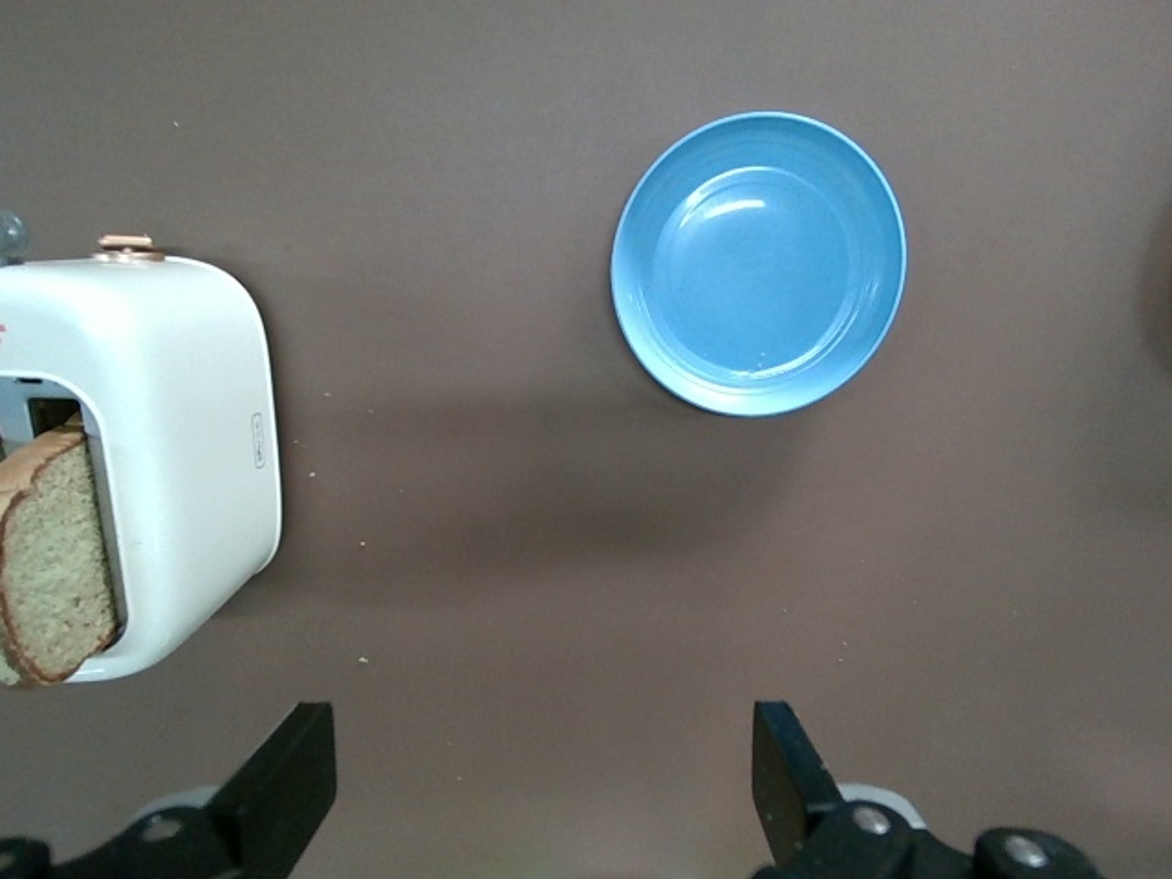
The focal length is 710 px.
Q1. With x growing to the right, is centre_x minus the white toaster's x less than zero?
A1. no

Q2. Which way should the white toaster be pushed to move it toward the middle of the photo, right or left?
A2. right

